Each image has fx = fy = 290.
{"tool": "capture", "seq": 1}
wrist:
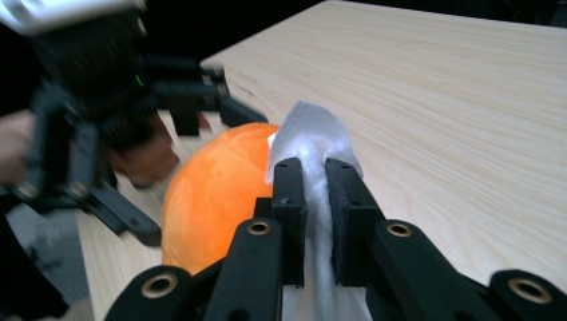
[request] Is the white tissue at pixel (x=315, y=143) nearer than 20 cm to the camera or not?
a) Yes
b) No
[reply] a
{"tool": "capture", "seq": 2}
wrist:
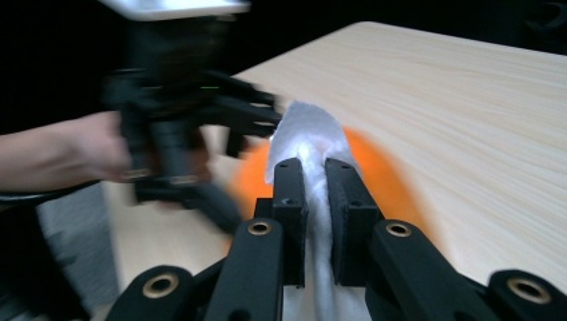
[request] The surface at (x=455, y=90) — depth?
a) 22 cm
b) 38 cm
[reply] b
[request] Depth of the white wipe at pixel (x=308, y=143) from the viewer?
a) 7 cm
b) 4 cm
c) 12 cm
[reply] c
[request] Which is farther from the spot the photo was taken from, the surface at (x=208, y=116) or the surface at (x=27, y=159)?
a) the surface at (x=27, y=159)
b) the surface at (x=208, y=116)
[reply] a
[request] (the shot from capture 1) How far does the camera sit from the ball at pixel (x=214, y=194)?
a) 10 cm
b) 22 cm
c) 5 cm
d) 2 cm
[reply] a
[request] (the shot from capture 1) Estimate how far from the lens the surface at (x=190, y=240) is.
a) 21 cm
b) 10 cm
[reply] b
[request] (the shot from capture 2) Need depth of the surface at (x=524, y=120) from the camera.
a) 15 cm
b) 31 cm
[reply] b
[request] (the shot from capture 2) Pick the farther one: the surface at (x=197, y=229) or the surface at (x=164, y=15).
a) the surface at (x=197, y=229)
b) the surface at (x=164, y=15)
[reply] a
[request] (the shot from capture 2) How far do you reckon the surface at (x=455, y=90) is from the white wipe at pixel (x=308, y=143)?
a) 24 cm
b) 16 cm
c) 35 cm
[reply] c
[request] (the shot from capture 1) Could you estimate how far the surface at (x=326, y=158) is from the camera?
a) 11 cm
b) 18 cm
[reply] a
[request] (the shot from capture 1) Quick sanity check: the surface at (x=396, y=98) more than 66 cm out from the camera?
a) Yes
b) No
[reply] b
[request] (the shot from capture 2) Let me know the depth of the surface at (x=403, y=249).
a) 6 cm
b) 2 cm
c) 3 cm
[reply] a
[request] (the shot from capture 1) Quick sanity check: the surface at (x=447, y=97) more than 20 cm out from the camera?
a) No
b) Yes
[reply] b
